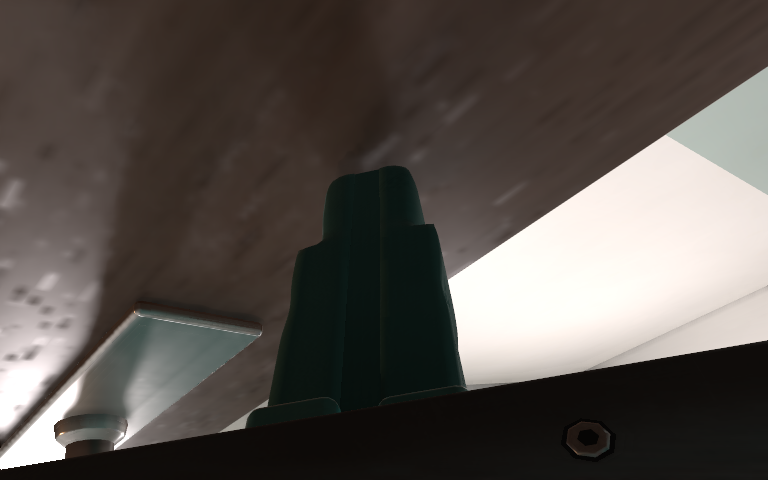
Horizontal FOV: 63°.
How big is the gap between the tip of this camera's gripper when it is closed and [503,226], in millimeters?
46

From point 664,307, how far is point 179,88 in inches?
135.54

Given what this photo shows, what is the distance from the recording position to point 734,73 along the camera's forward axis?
0.469 ft

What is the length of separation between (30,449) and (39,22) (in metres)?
0.207

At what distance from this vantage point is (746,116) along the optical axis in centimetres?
162.4

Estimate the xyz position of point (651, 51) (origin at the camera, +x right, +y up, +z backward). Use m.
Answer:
(0.056, 0.040, -0.133)

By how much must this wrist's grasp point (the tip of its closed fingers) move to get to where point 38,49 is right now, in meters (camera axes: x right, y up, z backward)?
(-0.057, 0.024, 0.046)

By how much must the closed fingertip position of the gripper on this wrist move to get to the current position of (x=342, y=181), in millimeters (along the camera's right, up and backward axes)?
(-8, 5, 9)

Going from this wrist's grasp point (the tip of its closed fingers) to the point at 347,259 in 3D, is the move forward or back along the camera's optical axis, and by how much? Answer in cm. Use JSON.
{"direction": "back", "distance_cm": 3.7}

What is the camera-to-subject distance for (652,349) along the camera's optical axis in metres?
3.833

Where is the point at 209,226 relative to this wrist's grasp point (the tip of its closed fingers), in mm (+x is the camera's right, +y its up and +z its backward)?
(-42, -5, -4)

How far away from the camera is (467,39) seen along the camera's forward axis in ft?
0.398

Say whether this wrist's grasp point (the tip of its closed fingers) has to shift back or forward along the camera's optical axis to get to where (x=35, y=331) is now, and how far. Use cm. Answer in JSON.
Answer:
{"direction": "forward", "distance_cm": 3.2}

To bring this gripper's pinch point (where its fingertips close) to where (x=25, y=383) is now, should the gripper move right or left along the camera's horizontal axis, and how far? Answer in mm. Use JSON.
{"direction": "left", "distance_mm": 119}

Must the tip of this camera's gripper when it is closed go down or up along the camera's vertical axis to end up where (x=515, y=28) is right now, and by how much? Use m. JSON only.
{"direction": "up", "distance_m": 0.032}

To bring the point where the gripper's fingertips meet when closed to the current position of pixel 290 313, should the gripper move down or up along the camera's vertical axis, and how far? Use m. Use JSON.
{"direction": "down", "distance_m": 0.021}

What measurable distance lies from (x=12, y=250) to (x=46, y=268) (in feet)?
0.034

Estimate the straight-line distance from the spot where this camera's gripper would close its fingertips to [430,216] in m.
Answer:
0.023

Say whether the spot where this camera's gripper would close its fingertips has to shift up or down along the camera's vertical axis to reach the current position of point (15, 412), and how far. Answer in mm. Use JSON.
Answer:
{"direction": "down", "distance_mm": 71}

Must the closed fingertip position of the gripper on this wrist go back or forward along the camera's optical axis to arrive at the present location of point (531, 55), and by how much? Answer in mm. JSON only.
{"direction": "back", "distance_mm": 25}
